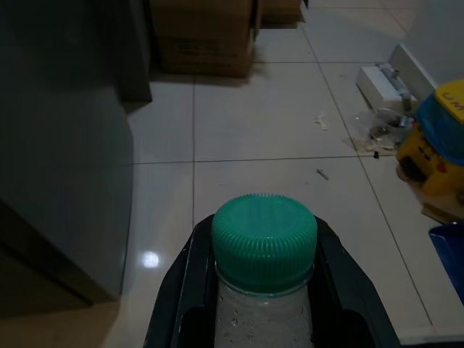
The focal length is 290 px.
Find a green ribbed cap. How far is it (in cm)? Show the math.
Location: (264, 233)
Endpoints: (212, 243), (315, 243)
Size in the image = 315 - 212 = 103 px
True size ≈ 2.4 cm
Distance from the camera = focal length * true size / size in the image = 290 * 2.4 / 103 = 6.8 cm
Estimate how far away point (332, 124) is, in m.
0.97
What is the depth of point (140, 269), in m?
0.67
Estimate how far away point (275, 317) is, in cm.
6.9
